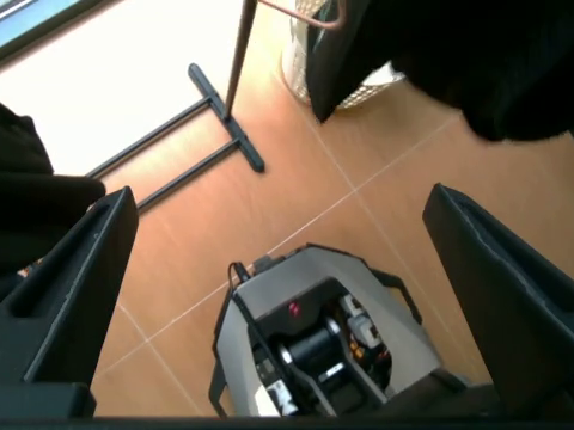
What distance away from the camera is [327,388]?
3.342 ft

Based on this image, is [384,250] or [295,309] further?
[384,250]

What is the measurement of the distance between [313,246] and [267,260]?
236 millimetres

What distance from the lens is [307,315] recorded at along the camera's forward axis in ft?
3.45

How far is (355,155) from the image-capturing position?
1.34 metres

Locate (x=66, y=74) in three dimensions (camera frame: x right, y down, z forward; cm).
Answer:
(-67.2, -42.8, 112.9)

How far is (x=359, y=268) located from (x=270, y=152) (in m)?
0.47

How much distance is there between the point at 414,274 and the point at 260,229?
559 mm

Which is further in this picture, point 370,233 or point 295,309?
point 370,233

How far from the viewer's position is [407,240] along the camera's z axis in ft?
4.52

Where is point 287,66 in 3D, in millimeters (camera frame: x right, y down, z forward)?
(-1, -455, 1195)

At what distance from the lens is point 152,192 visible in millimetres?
1183

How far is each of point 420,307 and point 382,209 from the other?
0.36 m

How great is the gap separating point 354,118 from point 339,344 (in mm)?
732

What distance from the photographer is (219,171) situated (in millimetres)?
1229

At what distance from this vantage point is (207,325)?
4.025 feet

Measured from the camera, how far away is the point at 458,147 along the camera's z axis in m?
1.44

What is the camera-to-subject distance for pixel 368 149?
4.424 feet

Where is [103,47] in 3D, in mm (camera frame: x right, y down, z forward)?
(-566, -518, 1153)

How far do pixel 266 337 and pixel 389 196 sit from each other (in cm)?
65.1
